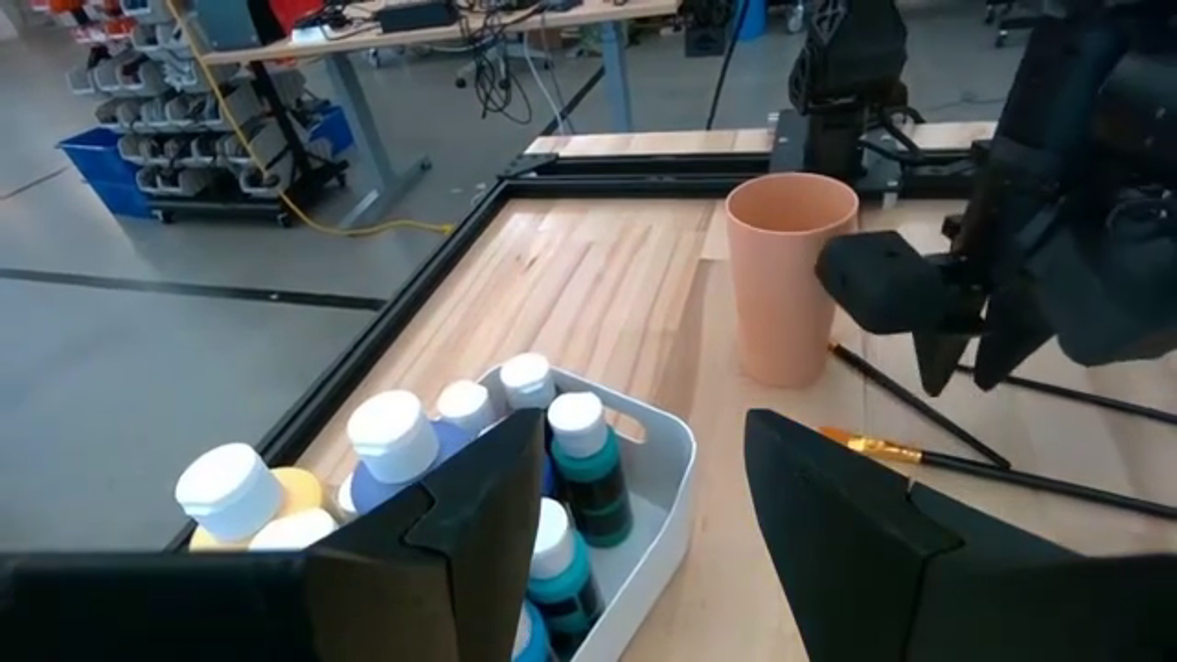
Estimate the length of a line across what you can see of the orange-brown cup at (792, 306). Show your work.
Real size ≈ 14.4 cm
Endpoints: (792, 173), (792, 387)
Apparent size = 387 - 173 = 214 px
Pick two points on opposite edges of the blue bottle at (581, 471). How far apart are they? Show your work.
Real size ≈ 3.2 cm
Endpoints: (559, 475), (621, 464)
Apparent size = sqrt((621 - 559)^2 + (475 - 464)^2) = 63 px
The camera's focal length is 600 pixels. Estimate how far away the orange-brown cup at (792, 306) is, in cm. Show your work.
Distance from the camera = focal length * real size / apparent size = 600 * 14.4 / 214 = 40.4 cm
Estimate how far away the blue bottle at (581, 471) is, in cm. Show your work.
Distance from the camera = focal length * real size / apparent size = 600 * 3.2 / 63 = 30.5 cm
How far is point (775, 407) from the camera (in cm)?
40.6
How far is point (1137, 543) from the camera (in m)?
0.30
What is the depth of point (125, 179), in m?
3.06
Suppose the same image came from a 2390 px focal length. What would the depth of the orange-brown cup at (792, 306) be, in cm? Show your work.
Distance from the camera = focal length * real size / apparent size = 2390 * 14.4 / 214 = 160.8 cm
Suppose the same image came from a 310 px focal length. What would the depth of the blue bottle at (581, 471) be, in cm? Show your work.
Distance from the camera = focal length * real size / apparent size = 310 * 3.2 / 63 = 15.7 cm
